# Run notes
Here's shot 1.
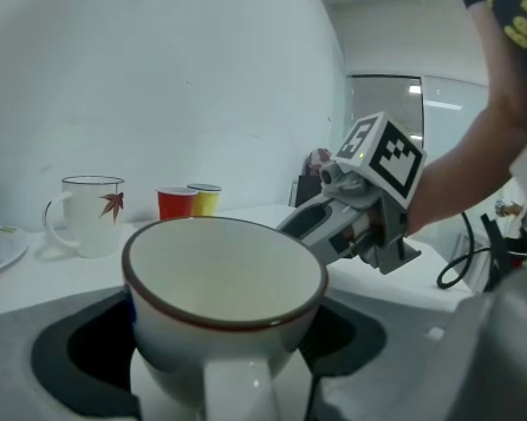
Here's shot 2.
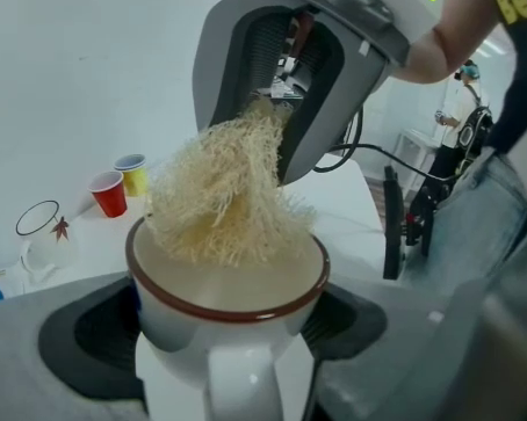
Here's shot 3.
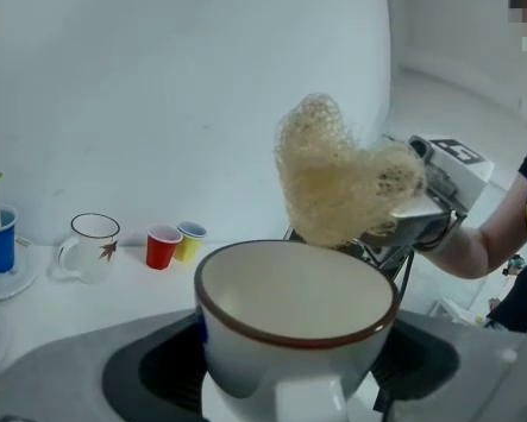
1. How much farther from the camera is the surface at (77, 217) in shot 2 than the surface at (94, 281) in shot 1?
13.0 cm
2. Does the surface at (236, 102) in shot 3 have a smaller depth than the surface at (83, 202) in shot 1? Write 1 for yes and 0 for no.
0
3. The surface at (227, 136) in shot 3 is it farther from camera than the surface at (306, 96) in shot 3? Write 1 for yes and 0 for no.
0
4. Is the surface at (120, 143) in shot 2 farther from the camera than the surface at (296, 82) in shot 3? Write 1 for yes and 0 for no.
0
